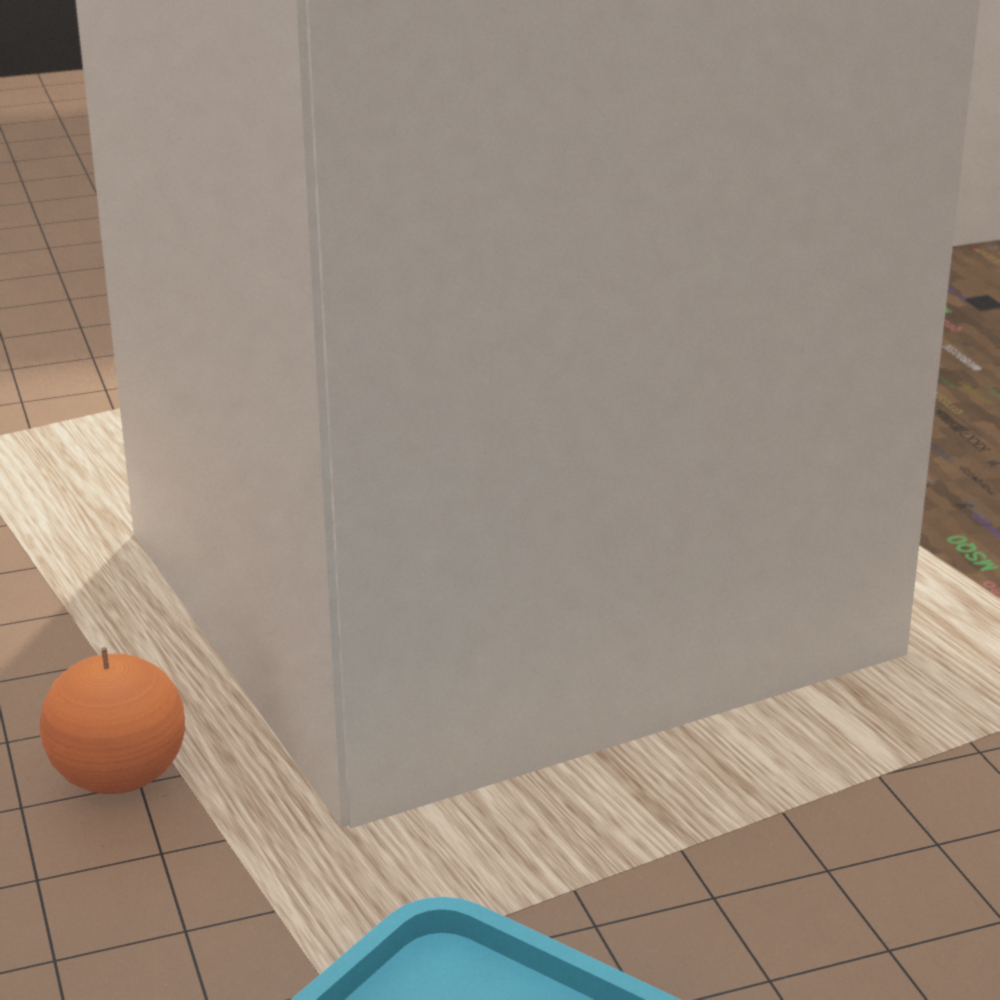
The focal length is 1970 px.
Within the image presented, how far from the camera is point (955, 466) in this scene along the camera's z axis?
2.608 meters

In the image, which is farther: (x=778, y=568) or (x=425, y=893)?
(x=778, y=568)

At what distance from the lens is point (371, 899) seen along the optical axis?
2.692 ft

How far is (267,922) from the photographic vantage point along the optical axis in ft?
2.655

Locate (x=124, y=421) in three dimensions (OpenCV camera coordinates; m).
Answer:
(-0.201, -0.042, 1.053)

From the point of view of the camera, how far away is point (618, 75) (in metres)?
0.761

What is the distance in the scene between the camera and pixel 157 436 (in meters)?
0.998

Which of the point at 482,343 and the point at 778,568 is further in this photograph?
the point at 778,568

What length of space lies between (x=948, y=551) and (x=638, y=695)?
5.180 ft

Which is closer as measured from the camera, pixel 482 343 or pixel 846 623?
pixel 482 343

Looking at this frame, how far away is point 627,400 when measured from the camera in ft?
2.727

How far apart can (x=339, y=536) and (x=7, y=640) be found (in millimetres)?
283

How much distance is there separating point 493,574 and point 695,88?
218mm

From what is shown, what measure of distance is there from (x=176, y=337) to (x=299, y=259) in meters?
0.194

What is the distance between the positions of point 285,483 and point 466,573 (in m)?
0.085

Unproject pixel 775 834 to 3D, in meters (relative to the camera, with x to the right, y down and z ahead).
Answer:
(0.120, 0.146, 0.858)

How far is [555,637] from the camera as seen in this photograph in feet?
2.853

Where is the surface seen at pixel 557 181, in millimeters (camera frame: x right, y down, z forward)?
(22, -124, 769)

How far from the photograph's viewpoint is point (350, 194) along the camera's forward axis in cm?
73.0

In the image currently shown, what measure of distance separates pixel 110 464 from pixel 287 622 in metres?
0.339

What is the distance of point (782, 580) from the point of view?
3.017 feet
